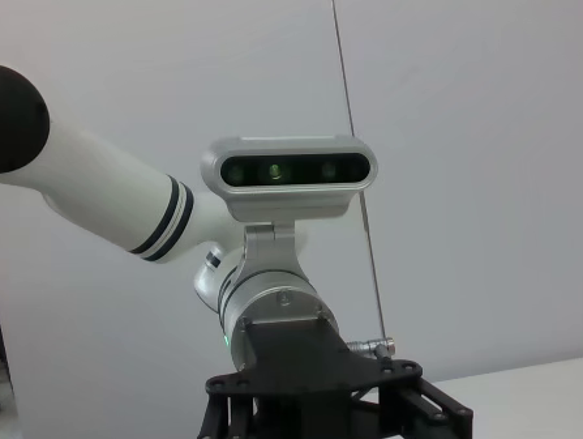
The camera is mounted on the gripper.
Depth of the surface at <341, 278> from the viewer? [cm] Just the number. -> 82.9
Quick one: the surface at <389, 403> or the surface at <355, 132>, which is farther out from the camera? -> surface at <355, 132>
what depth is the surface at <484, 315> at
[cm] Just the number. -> 83.7
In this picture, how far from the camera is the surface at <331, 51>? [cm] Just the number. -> 81.5
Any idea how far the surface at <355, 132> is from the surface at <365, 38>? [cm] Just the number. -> 9.7
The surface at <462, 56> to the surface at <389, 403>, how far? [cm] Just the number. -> 55.5
